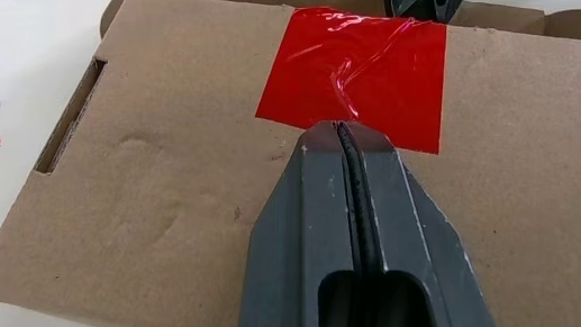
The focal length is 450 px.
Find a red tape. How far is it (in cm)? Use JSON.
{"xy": [371, 72], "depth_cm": 11.5}
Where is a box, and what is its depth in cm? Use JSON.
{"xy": [124, 233], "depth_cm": 9.3}
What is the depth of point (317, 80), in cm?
11.4
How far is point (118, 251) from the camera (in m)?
0.091
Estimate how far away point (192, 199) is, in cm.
9.8
